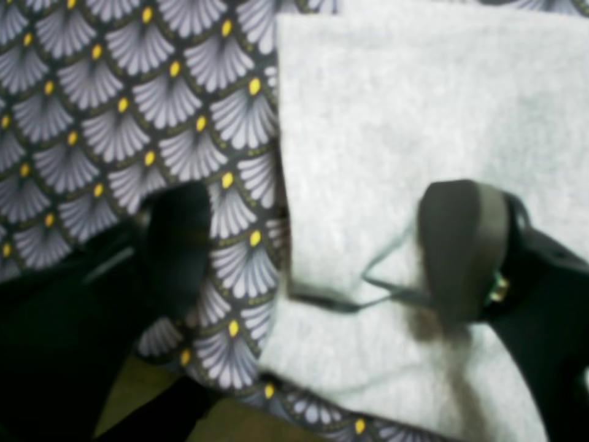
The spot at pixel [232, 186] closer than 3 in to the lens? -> no
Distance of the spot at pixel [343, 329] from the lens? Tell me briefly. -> I'd say 5 in.
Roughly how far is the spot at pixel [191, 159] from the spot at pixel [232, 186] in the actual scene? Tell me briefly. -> About 1 in, straight-line.
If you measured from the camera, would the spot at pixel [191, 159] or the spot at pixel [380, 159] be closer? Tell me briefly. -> The spot at pixel [380, 159], by the look of it.
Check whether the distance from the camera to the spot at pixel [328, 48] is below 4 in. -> no
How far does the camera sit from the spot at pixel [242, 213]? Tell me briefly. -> The depth is 6 in.
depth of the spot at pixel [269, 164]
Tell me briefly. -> Depth: 5 in.
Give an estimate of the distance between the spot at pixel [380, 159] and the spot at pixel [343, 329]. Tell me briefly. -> It comes to 3 in.
